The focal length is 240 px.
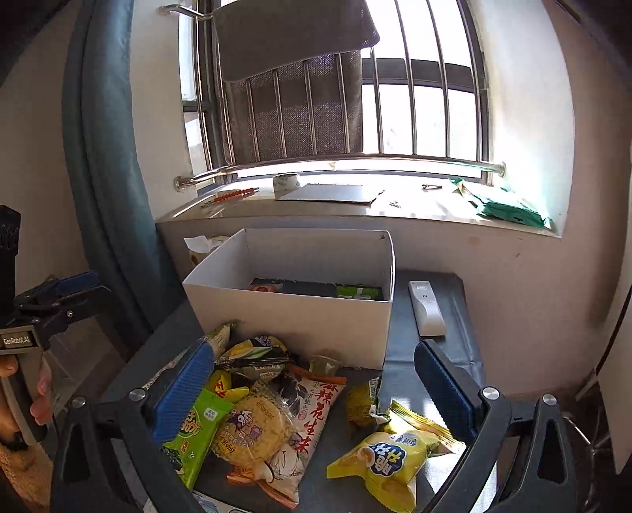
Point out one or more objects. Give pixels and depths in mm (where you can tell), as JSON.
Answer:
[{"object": "green bag", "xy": [509, 205], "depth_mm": 428}, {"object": "orange flatbread pack", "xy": [262, 287]}, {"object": "white cardboard box", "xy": [292, 315], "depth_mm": 288}, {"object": "yellow pack", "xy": [385, 462], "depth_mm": 155}, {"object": "green snack pack", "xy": [357, 292], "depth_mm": 447}, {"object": "white remote", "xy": [424, 307], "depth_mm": 365}]

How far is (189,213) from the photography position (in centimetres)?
70.5

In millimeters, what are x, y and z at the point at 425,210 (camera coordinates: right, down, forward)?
(264, -145, 505)

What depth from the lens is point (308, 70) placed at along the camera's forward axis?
679 mm

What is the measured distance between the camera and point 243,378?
27.1 centimetres

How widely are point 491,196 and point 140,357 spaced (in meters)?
0.879

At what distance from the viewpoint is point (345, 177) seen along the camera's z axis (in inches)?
35.06

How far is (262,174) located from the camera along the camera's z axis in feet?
3.607

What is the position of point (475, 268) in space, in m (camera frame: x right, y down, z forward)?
(0.374, -0.009, 0.464)

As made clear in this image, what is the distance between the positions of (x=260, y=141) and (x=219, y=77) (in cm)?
39.9

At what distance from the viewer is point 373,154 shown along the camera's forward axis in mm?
800

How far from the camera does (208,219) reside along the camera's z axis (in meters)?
0.608

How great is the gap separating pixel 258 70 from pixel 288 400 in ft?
3.453

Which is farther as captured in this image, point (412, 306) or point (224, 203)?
point (224, 203)

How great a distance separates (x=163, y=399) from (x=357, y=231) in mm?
400

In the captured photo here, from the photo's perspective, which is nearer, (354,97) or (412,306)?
(412,306)

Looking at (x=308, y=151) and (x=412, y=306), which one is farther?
(x=308, y=151)

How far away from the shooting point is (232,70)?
695 mm
